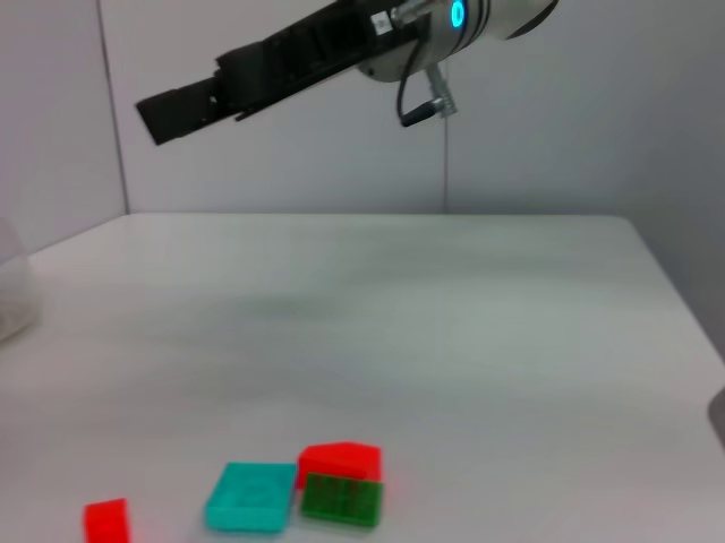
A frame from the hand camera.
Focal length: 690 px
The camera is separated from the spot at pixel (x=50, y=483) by 0.31 metres.
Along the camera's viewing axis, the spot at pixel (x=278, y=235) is 0.73 metres out.
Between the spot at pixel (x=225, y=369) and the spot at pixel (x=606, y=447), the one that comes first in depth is the spot at pixel (x=606, y=447).
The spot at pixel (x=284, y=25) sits 0.76 metres from the camera.
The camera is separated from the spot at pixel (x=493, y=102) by 0.76 metres.
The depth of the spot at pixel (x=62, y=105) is 0.73 metres.
